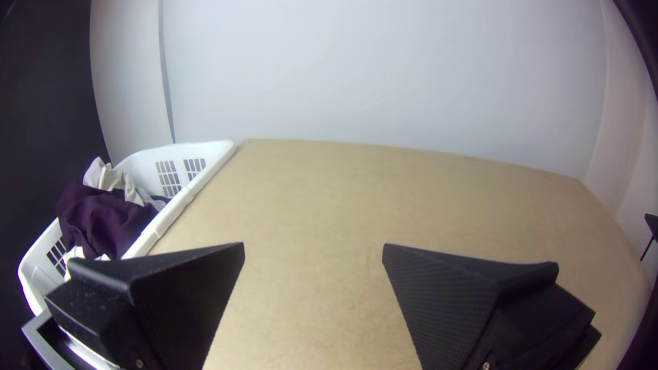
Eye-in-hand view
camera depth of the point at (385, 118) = 62 centimeters
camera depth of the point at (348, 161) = 48 centimeters
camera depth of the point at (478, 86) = 50 centimeters
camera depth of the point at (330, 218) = 32 centimeters
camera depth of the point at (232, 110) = 69 centimeters
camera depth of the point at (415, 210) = 34 centimeters
